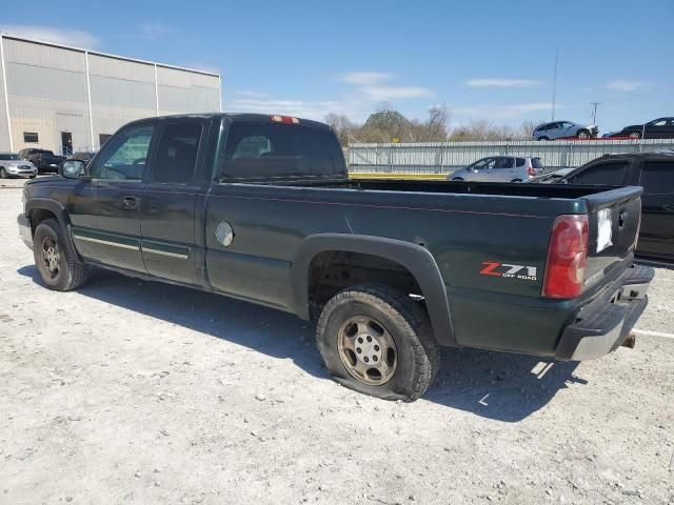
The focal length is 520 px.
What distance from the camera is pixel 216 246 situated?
4.17 m

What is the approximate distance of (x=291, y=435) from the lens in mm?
3133

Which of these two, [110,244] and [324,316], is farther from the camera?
[110,244]

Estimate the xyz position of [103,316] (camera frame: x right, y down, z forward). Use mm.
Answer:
(-2366, 646, 5312)

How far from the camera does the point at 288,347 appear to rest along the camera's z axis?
14.8 feet

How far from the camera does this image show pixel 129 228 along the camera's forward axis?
4.91 meters

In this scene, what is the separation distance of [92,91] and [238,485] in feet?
172

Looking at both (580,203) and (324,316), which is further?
(324,316)

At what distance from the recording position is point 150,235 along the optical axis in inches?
185

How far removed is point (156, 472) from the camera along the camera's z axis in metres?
2.76

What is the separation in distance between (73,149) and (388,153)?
31.9 meters

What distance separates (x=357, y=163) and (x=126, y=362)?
95.8ft

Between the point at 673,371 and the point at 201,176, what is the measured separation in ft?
13.1

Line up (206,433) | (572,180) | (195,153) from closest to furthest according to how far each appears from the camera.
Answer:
1. (206,433)
2. (195,153)
3. (572,180)

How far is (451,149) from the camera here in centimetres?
2967

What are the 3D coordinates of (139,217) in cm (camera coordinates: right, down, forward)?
(-179, -32, 476)

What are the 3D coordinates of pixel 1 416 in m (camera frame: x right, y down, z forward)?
(-2.14, 1.04, 3.33)

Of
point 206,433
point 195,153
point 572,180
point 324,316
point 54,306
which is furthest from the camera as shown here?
point 572,180

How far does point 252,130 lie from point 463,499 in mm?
3318

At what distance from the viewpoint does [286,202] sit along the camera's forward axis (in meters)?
3.71

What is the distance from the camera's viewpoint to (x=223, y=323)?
16.7ft

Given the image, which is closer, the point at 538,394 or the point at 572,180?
the point at 538,394

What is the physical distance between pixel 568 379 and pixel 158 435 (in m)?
2.88
